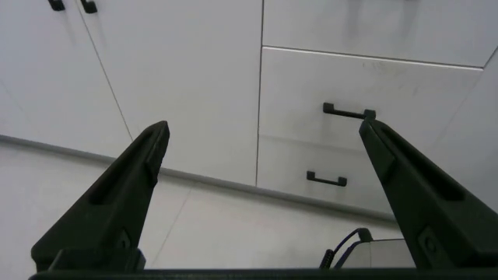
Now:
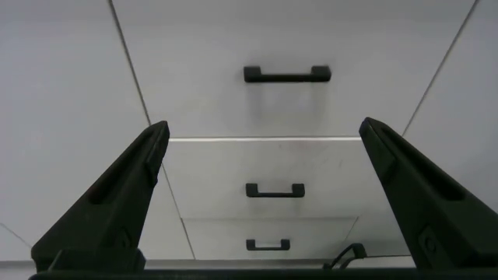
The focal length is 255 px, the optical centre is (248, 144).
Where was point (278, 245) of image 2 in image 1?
[336, 180]
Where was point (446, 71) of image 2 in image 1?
out of view
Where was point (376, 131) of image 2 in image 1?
on the gripper
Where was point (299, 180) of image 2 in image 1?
[372, 106]
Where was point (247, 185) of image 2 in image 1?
[325, 104]
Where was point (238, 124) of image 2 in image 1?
[334, 39]
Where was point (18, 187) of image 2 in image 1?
[148, 83]
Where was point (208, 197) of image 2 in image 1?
[289, 114]
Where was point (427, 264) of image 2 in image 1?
on the gripper
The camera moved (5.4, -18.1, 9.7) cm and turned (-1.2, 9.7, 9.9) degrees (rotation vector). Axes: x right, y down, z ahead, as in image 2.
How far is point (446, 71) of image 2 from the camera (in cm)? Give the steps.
In image 1: out of view, so can't triangulate
Depth ≈ 30.5 cm
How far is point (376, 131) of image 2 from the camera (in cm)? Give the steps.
In image 1: it moves with the camera, so can't triangulate
Depth ≈ 11.6 cm
